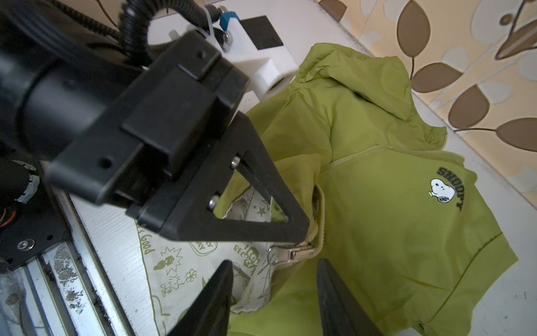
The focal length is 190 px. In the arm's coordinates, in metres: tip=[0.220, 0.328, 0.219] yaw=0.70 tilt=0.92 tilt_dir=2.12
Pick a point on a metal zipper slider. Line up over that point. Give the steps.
Metal zipper slider: pixel (280, 254)
Going straight down, the gripper lands at: (247, 262)
Offset right in the image ≈ 0.009 m
Offset up in the image ≈ 0.007 m
Image right, in the arm's axes = (cos(yaw), sin(yaw)) = (cos(0.70), sin(0.70)) = (0.765, 0.644)
Image up, in the arm's axes = (-sin(yaw), cos(yaw)) = (-0.644, 0.765)
Move = offset right · image right + offset up · image up = 0.009 · (0.765, 0.644) + 0.007 · (-0.644, 0.765) = (0.002, 0.011) m
New position = tip + move = (0.220, 0.328) + (0.002, 0.011) = (0.222, 0.339) m
Length of the move = √(0.002² + 0.011²) = 0.011 m
Already lined up (within 0.02 m)? 0.011 < 0.02, so yes
